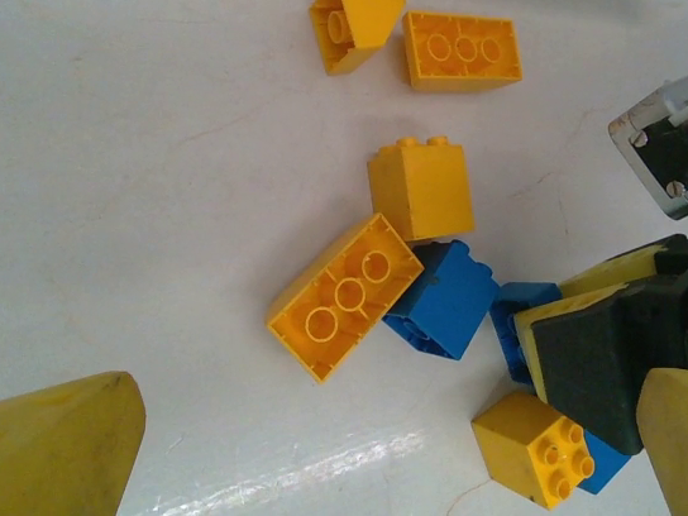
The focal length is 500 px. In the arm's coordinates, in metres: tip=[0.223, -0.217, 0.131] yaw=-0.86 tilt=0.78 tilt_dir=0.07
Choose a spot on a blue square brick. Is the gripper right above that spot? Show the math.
Blue square brick: at (438, 314)
Going straight down, the gripper lands at: (237, 342)
Offset right in the picture ≈ 0.072 m
Offset up in the picture ≈ 0.009 m
Picture right, in the arm's axes = (cos(yaw), sin(yaw)) = (cos(-0.86), sin(-0.86)) = (0.652, -0.758)
Picture up, in the arm's axes = (-sin(yaw), cos(yaw)) = (0.758, 0.652)
Move = offset right × picture right + offset up × picture up = 0.072 × (0.652, -0.758) + 0.009 × (0.758, 0.652) = (0.054, -0.049) m
Goal = tip + move = (0.223, -0.217) + (0.054, -0.049) = (0.277, -0.266) m
Distance to move = √(0.054² + (-0.049)²) = 0.073 m
Lined up (within 0.02 m)? 0.073 ≥ 0.02, so no
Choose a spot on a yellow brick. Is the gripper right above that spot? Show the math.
Yellow brick: at (419, 181)
Going straight down, the gripper lands at: (237, 342)
Offset right in the picture ≈ 0.063 m
Offset up in the picture ≈ 0.063 m
Picture right, in the arm's axes = (cos(yaw), sin(yaw)) = (cos(-0.86), sin(-0.86)) = (0.652, -0.758)
Picture up, in the arm's axes = (-sin(yaw), cos(yaw)) = (0.758, 0.652)
Move = offset right × picture right + offset up × picture up = 0.063 × (0.652, -0.758) + 0.063 × (0.758, 0.652) = (0.089, -0.007) m
Goal = tip + move = (0.223, -0.217) + (0.089, -0.007) = (0.312, -0.224) m
Distance to move = √(0.089² + (-0.007)²) = 0.089 m
Lined up (within 0.02 m)? 0.089 ≥ 0.02, so no
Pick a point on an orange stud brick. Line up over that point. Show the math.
Orange stud brick: at (458, 53)
Going straight down, the gripper lands at: (237, 342)
Offset right in the picture ≈ 0.094 m
Offset up in the picture ≈ 0.129 m
Picture right, in the arm's axes = (cos(yaw), sin(yaw)) = (cos(-0.86), sin(-0.86)) = (0.652, -0.758)
Picture up, in the arm's axes = (-sin(yaw), cos(yaw)) = (0.758, 0.652)
Move = offset right × picture right + offset up × picture up = 0.094 × (0.652, -0.758) + 0.129 × (0.758, 0.652) = (0.159, 0.013) m
Goal = tip + move = (0.223, -0.217) + (0.159, 0.013) = (0.382, -0.204) m
Distance to move = √(0.159² + 0.013²) = 0.160 m
Lined up already (within 0.02 m)? 0.160 ≥ 0.02, so no
